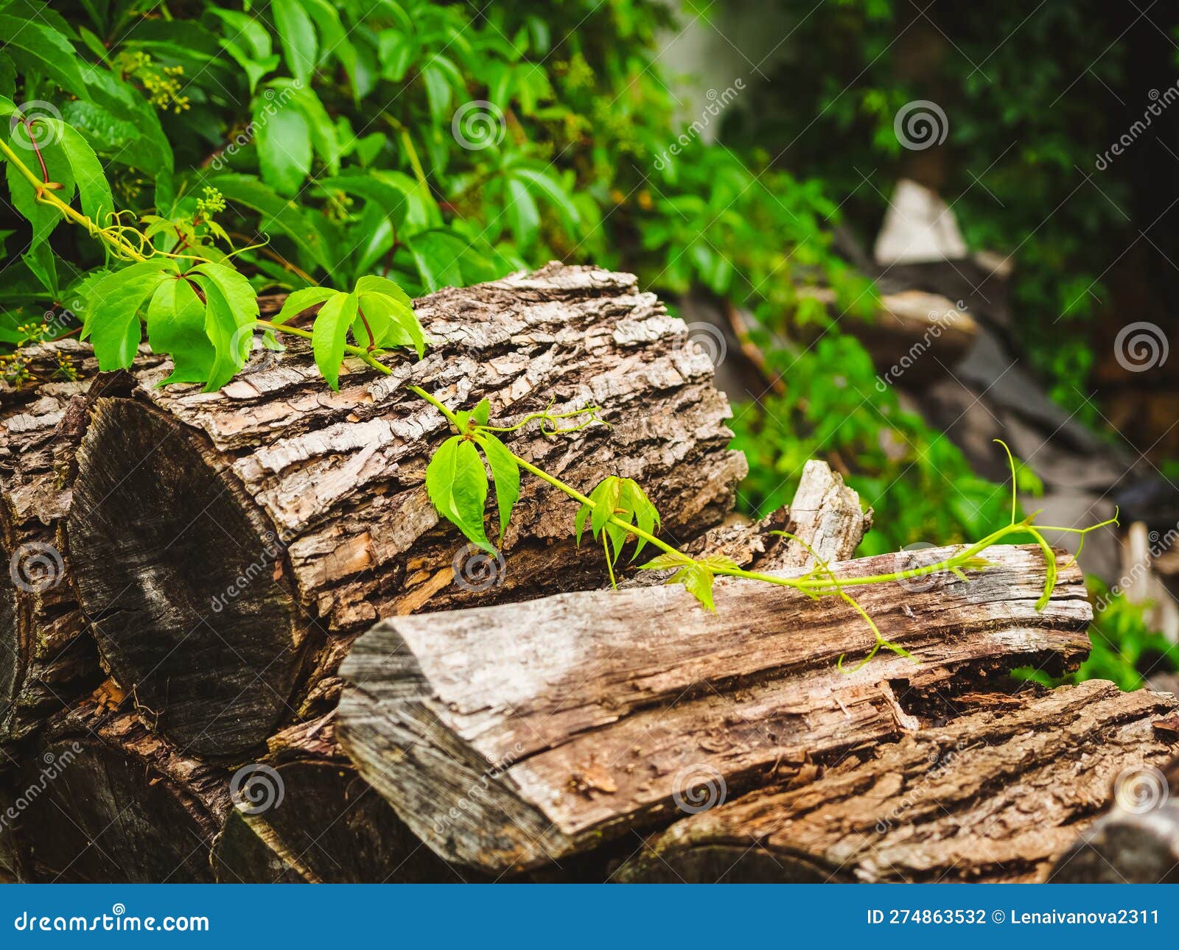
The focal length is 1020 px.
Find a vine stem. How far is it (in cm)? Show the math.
Pixel: (752, 574)
Opposite edges: (413, 390), (1106, 522)
Size in pixels = √((1106 - 413)² + (522 - 390)²) = 705 px
Actual size ≈ 33.6 cm
Depth = focal length · actual size / size in pixels = 1020 · 33.6 / 705 = 48.6 cm
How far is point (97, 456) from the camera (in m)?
0.488
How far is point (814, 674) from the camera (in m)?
0.481
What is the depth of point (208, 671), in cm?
48.7
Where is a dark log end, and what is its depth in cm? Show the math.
Pixel: (182, 584)
Opposite edges: (107, 400), (245, 746)
Size in pixels = √((245 - 107)² + (746 - 400)²) = 373 px
Actual size ≈ 17.7 cm
Depth = focal length · actual size / size in pixels = 1020 · 17.7 / 373 = 48.4 cm
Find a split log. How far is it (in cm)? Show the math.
Pixel: (667, 694)
Opposite edges: (349, 753), (1086, 612)
Size in pixels = √((1086 - 349)² + (753 - 612)²) = 750 px
Actual size ≈ 32.1 cm
Depth = focal length · actual size / size in pixels = 1020 · 32.1 / 750 = 43.7 cm
